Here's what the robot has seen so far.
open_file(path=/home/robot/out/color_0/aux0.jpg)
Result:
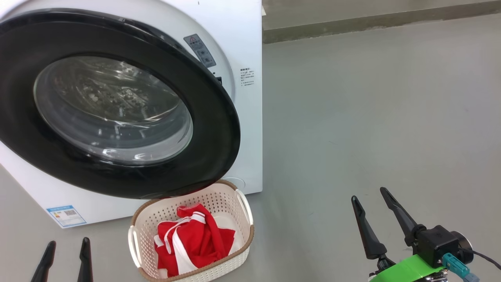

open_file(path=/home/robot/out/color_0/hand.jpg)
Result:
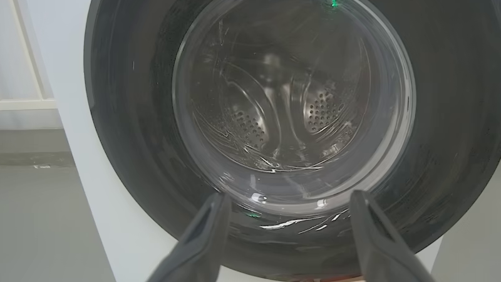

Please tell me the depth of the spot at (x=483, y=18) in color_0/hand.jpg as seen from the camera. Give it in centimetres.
32.0 cm
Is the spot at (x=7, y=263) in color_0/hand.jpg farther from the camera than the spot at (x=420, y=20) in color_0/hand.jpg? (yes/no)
yes
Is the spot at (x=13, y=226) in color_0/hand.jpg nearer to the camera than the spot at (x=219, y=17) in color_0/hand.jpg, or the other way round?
the spot at (x=219, y=17) in color_0/hand.jpg
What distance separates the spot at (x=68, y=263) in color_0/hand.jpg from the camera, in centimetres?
73.6 cm
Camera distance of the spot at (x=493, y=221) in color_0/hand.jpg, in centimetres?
87.9 cm
